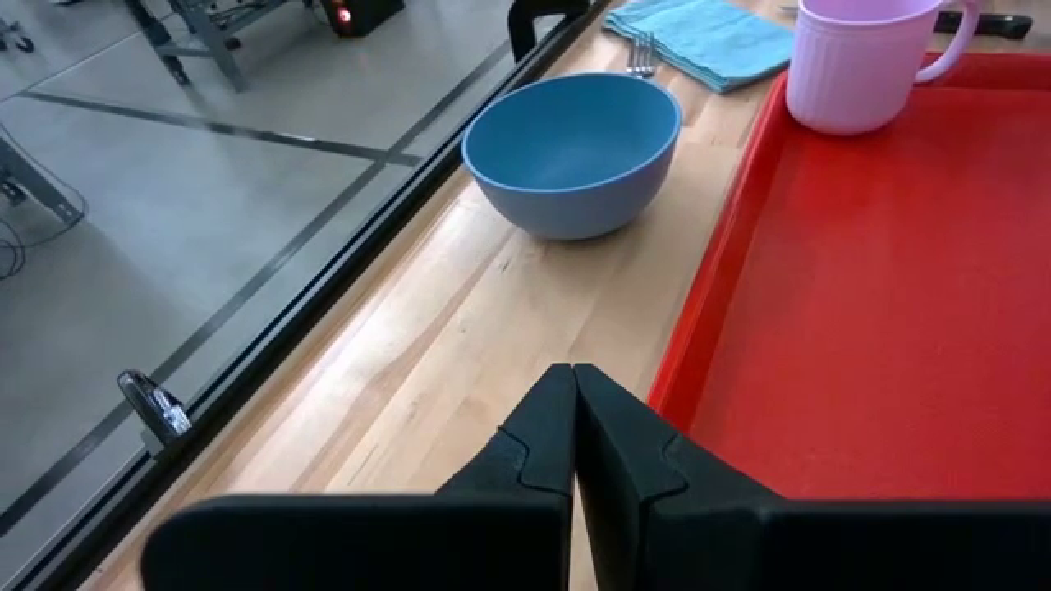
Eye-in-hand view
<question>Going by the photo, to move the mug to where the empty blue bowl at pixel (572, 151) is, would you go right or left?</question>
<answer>left</answer>
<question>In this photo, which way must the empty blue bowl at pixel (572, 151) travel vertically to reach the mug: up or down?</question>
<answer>up</answer>
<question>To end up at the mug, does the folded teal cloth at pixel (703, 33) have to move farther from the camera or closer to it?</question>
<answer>closer</answer>
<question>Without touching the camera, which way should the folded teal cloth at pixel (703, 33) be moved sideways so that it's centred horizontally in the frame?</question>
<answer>left</answer>
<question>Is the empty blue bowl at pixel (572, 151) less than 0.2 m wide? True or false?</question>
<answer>true</answer>
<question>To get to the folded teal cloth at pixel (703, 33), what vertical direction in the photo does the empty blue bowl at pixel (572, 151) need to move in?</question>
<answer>up</answer>
